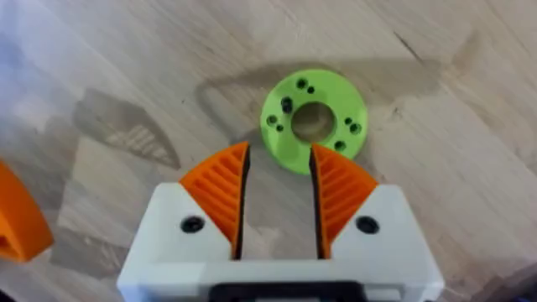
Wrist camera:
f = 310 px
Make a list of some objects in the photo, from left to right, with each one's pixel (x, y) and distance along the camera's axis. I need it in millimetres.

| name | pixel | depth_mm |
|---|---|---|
| orange plastic part | [24, 232] | 129 |
| green ring | [331, 89] | 248 |

